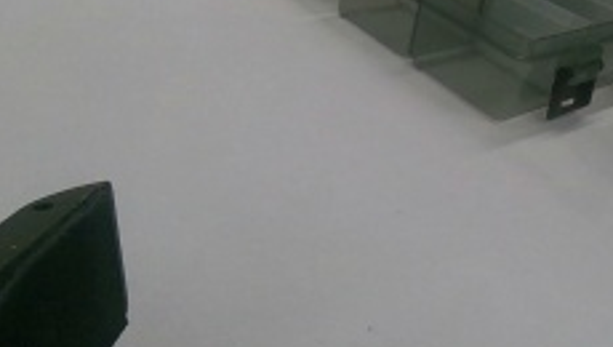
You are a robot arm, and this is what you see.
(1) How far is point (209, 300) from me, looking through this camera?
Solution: 166 millimetres
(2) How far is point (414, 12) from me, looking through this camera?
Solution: 280 millimetres
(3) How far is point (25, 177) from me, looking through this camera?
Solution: 200 millimetres
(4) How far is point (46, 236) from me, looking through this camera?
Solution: 75 millimetres
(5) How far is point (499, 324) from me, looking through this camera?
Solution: 169 millimetres
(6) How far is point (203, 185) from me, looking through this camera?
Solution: 206 millimetres
